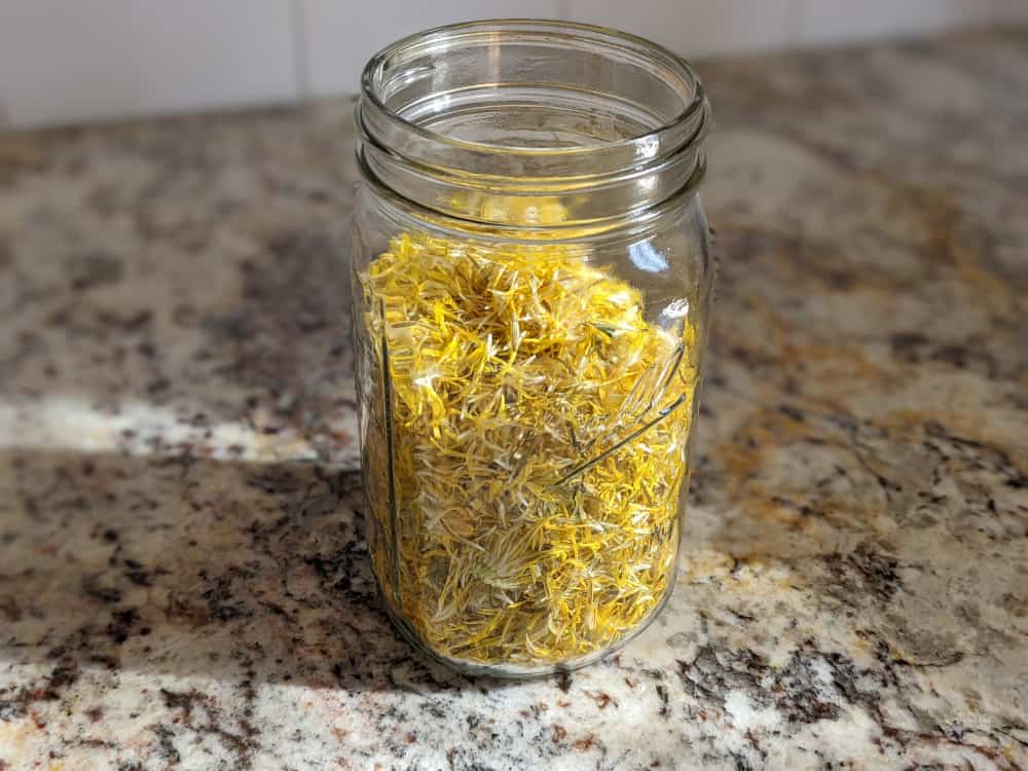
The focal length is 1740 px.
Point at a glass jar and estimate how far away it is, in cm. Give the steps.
Pixel: (527, 334)
Edge pixels: (522, 673), (533, 21)
Span in pixels = √((533 − 522)² + (673 − 21)²) = 652 px
Real span ≈ 16.2 cm
Depth = focal length × real span ÷ span in pixels = 1740 × 16.2 ÷ 652 = 43.2 cm
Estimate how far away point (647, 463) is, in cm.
43.9
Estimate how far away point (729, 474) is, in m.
0.544
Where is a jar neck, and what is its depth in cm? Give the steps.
Pixel: (533, 122)
Edge pixels: (357, 116), (705, 132)
Span in pixels = √((705 − 357)² + (132 − 116)²) = 348 px
Real span ≈ 8.8 cm
Depth = focal length × real span ÷ span in pixels = 1740 × 8.8 ÷ 348 = 44.0 cm
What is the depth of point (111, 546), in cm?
51.0
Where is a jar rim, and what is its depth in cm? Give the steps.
Pixel: (552, 28)
Edge pixels: (361, 74), (706, 99)
Span in pixels = √((706 − 361)² + (99 − 74)²) = 346 px
Real span ≈ 8.6 cm
Depth = focal length × real span ÷ span in pixels = 1740 × 8.6 ÷ 346 = 43.2 cm
